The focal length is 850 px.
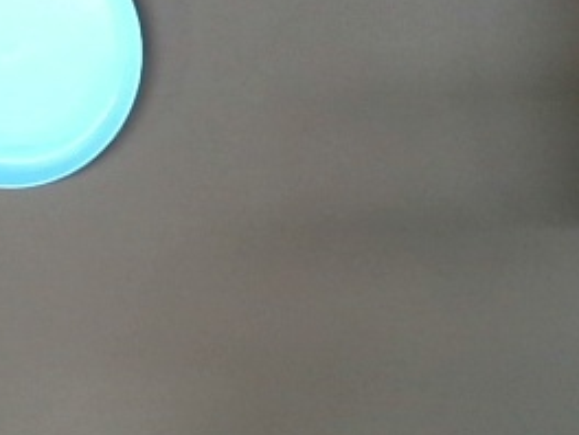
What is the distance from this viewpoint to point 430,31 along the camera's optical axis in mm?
585

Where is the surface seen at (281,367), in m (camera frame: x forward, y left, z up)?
(0.637, 0.008, -0.110)

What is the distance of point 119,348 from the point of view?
62.0 cm

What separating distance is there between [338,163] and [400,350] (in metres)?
0.147

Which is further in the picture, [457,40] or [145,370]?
[145,370]

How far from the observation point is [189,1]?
1.841 ft

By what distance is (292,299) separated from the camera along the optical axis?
2.047 feet

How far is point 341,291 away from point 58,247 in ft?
0.673

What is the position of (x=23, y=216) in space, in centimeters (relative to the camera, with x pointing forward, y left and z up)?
(58.6, 18.9, 0.0)

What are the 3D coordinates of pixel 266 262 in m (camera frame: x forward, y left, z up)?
(0.614, 0.018, -0.032)

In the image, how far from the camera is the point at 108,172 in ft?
1.920

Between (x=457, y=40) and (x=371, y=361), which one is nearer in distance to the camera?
(x=457, y=40)

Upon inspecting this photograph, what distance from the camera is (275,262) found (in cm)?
61.5

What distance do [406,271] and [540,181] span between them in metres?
0.110

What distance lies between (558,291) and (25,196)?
384mm

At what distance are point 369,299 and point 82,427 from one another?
234 millimetres

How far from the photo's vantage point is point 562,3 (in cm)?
58.9

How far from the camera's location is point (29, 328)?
0.609 meters

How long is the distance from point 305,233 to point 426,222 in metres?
0.084

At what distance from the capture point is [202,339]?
2.049 ft
